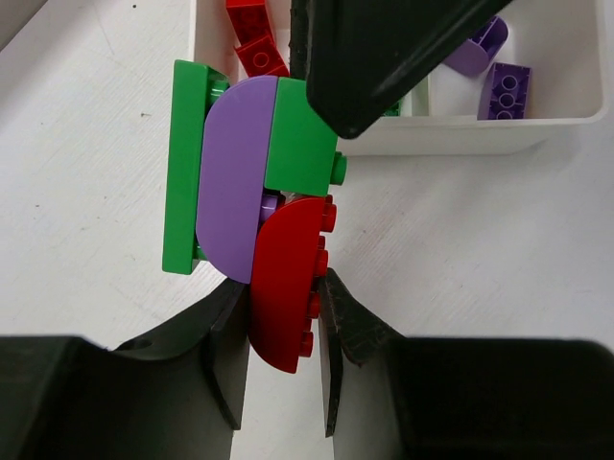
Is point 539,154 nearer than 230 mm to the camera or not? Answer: No.
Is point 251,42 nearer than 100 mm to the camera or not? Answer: No.
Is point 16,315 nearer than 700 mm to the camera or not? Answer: Yes.
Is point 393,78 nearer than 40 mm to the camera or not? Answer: No.
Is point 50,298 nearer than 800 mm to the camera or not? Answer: Yes.
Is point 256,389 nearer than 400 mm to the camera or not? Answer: Yes.
